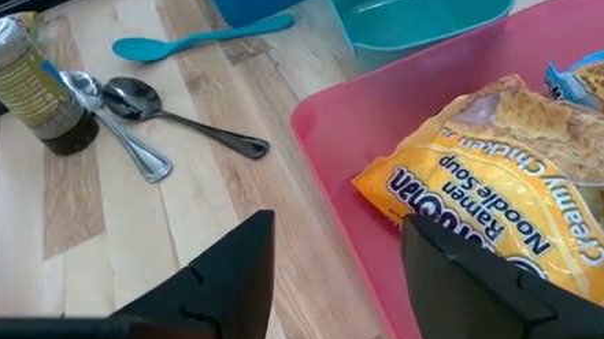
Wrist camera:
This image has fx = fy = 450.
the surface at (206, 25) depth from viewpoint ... 0.450 metres
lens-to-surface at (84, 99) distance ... 0.374 metres
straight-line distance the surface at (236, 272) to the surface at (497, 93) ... 0.220 metres
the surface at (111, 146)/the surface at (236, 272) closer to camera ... The surface at (236, 272)
